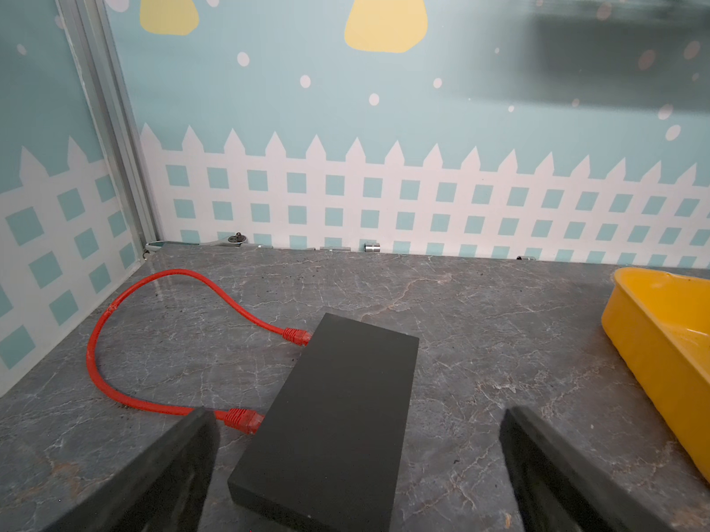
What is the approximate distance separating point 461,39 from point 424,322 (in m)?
0.347

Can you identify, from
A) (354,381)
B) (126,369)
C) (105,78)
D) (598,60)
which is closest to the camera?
(354,381)

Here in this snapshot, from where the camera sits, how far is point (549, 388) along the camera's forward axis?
288 mm

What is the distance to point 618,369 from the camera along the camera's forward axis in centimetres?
31.5

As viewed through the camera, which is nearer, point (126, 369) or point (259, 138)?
point (126, 369)

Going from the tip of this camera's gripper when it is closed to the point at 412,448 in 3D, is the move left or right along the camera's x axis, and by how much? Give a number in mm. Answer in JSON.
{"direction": "right", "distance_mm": 44}

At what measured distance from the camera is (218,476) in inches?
8.12

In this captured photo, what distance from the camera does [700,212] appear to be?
513 mm

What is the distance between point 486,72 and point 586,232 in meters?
0.322

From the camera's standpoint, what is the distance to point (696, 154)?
46.5cm

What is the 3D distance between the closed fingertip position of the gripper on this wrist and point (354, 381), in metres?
0.156

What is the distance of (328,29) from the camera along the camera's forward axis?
0.376 metres

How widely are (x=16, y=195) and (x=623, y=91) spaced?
0.758 meters

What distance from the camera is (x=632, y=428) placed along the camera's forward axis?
26.1 centimetres

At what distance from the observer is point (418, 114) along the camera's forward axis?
425mm

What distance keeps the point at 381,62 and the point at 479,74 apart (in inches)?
5.34

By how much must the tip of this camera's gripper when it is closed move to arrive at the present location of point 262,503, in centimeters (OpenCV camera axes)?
(-5.5, 8.5, 8.5)

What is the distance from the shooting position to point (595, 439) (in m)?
0.250

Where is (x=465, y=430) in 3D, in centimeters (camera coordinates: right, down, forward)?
(9.1, 12.6, 24.8)

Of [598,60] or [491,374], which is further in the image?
[598,60]

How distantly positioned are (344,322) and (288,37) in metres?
0.347

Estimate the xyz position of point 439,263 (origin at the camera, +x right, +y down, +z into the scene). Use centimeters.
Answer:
(13.3, -0.5, 46.8)

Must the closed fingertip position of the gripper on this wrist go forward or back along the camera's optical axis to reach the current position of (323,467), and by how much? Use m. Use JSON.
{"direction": "forward", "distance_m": 0.096}

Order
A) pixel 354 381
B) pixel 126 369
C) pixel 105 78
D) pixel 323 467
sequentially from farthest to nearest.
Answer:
1. pixel 105 78
2. pixel 126 369
3. pixel 354 381
4. pixel 323 467

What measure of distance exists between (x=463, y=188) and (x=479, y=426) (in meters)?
0.340

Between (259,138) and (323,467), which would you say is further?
(259,138)

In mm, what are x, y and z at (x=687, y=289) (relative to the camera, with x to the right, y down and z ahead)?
(392, 25, 352)
